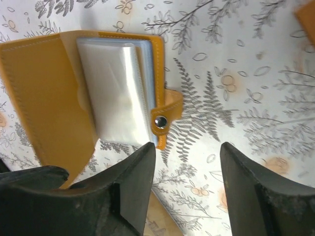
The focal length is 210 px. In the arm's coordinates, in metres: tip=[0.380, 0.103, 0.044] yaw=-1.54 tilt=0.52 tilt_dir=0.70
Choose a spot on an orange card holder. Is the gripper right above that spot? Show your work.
Orange card holder: pixel (42, 94)
Where the gripper would land: (203, 122)
Offset right in the image ≈ -0.101 m
Offset up in the image ≈ 0.035 m
Image right, in the arm's axes = (cos(yaw), sin(yaw)) = (cos(-1.54), sin(-1.54)) = (0.031, -1.000)
Image up, in the arm's axes = (-sin(yaw), cos(yaw)) = (1.000, 0.031)
Move = offset right × image right + offset up × image up = -0.101 × (0.031, -1.000) + 0.035 × (1.000, 0.031) = (0.032, 0.102) m
New position = tip + move = (0.380, 0.103) + (0.032, 0.102) = (0.412, 0.205) m
Distance to move = √(0.032² + 0.102²) = 0.107 m
Lined up (within 0.02 m)? 0.107 ≥ 0.02, so no
